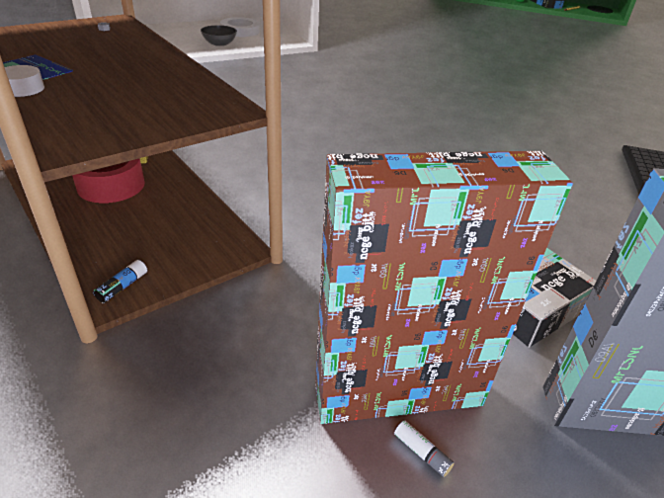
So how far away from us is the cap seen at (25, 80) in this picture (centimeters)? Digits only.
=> 61.8
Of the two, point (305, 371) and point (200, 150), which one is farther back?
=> point (200, 150)
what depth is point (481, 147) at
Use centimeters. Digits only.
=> 109.1
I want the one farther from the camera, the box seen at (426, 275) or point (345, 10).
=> point (345, 10)
